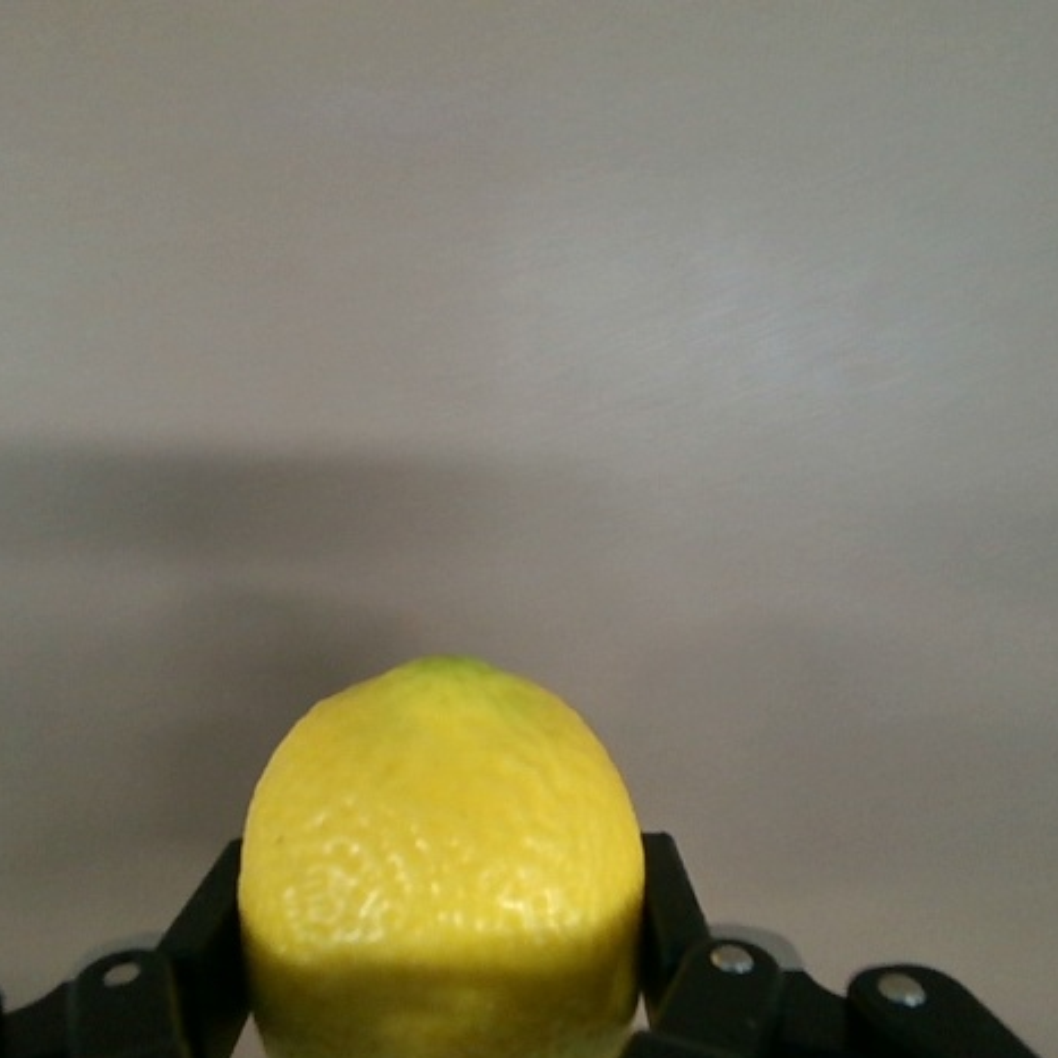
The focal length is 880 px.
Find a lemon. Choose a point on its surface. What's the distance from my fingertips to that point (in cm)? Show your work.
Where the fingertips would meet: pixel (451, 868), depth ≈ 16.4 cm
Lemon: pixel (441, 886), depth ≈ 11.3 cm
Ahead = object depth − fingertip depth = 11.3 − 16.4 = -5.1 cm
Right of the fingertips ≈ 0.2 cm
Down from the fingertips ≈ -1.6 cm
Total distance = √(ahead² + right² + down²) = √((-5.1)² + 0.2² + (-1.6)²) = 5.3 cm
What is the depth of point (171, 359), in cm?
22.3
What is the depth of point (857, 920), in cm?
25.0
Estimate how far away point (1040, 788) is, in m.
0.243
